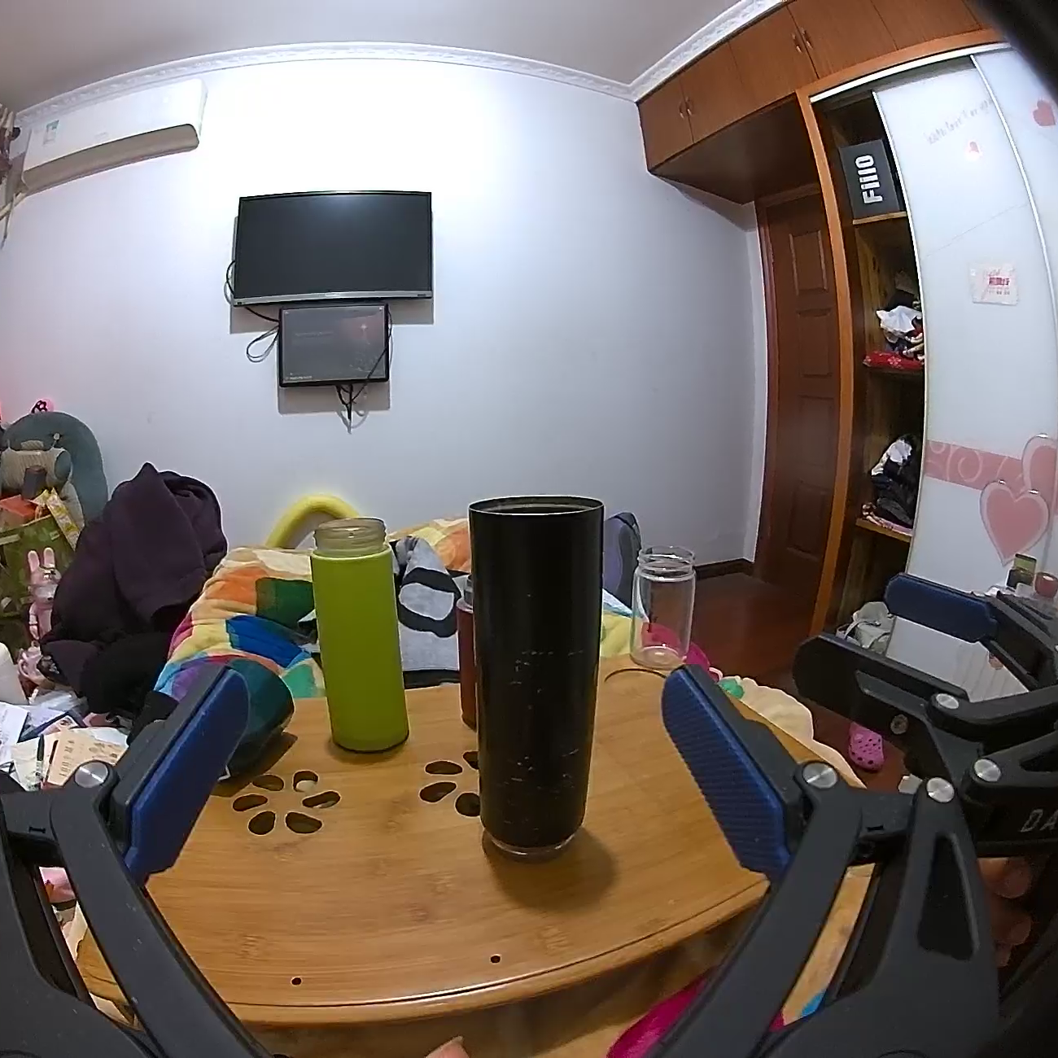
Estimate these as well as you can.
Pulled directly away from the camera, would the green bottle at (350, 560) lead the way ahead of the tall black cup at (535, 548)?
yes
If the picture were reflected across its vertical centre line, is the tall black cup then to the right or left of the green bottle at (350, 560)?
left
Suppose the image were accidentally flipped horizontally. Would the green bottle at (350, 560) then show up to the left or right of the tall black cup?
right
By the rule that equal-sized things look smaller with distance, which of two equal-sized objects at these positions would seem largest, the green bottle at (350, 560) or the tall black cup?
the tall black cup
